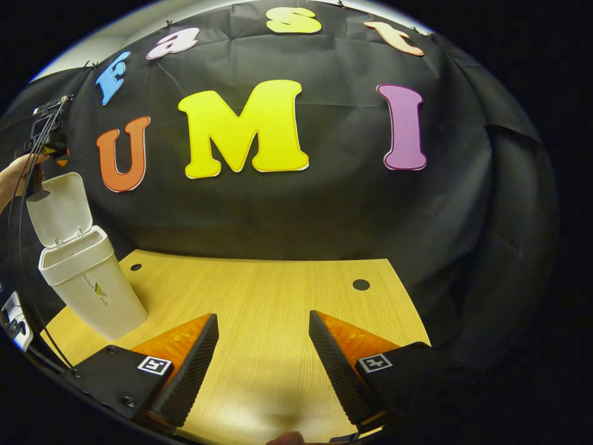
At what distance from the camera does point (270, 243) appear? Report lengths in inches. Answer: 24.6
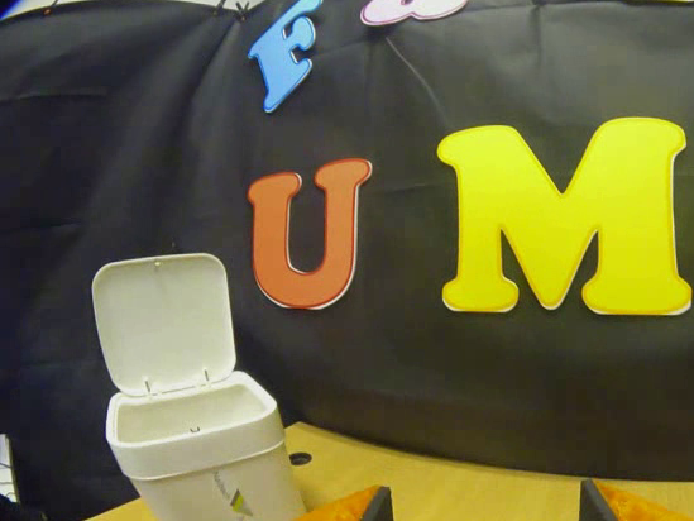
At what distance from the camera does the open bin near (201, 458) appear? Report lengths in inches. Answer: 13.3
